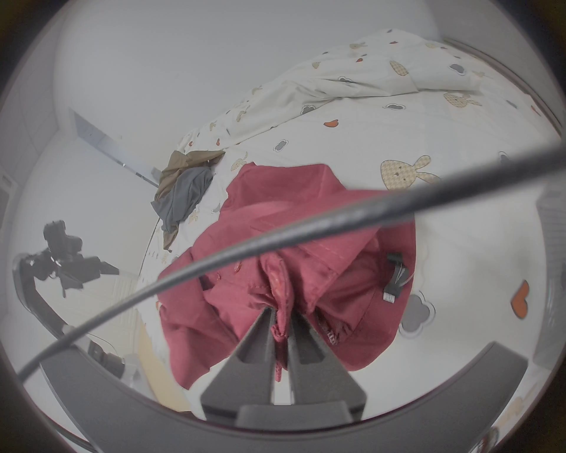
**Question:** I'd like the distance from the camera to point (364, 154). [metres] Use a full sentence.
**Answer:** The camera sees point (364, 154) at a depth of 0.217 m.

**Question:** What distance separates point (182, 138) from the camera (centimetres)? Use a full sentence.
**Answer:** Point (182, 138) sits 114.2 cm from the camera.

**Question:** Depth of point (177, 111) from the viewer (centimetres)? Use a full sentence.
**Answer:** Seen from the camera, point (177, 111) lies at a depth of 92.5 cm.

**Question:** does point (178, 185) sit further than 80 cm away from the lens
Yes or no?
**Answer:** No.

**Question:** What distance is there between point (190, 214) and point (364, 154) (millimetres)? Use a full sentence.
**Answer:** The 3D distance between point (190, 214) and point (364, 154) comes to 598 mm.

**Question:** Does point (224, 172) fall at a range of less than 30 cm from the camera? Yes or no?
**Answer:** No.

